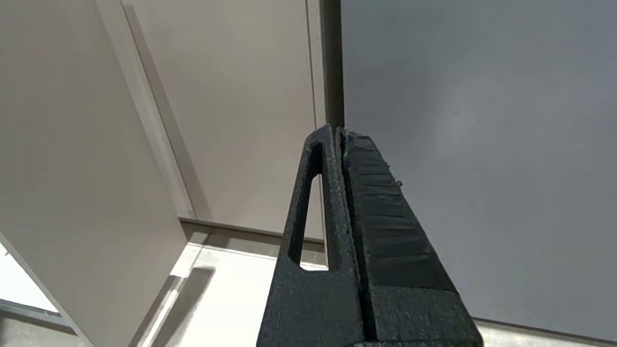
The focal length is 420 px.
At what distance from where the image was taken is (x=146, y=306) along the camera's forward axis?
2.739 ft

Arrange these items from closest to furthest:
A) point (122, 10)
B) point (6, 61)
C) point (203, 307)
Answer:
1. point (6, 61)
2. point (122, 10)
3. point (203, 307)

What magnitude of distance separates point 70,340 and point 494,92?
98.2 centimetres

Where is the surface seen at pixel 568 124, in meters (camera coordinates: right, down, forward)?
(0.338, -0.064, 0.537)

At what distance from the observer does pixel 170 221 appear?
0.866 meters

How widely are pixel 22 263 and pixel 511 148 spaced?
2.266ft

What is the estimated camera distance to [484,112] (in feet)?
1.818

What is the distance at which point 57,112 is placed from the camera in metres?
0.561

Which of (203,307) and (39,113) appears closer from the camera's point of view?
(39,113)

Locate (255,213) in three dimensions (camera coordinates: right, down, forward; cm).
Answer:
(-12.6, 9.3, 96.3)

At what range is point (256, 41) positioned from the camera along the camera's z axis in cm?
65.0

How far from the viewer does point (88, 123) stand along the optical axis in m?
0.615

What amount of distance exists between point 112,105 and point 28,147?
0.157 m

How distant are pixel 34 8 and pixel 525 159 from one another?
0.687 metres

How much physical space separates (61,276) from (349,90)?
0.504 meters

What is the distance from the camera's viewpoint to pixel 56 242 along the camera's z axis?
1.942ft

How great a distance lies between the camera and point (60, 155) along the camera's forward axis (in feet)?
1.890

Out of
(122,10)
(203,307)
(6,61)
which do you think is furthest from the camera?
(203,307)

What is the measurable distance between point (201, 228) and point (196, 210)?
0.087 metres

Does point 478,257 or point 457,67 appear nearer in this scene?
point 457,67

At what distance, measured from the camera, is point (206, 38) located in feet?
2.187

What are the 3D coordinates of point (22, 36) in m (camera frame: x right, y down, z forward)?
(-0.354, -0.170, 0.497)

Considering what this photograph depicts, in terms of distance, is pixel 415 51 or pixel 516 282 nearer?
pixel 415 51
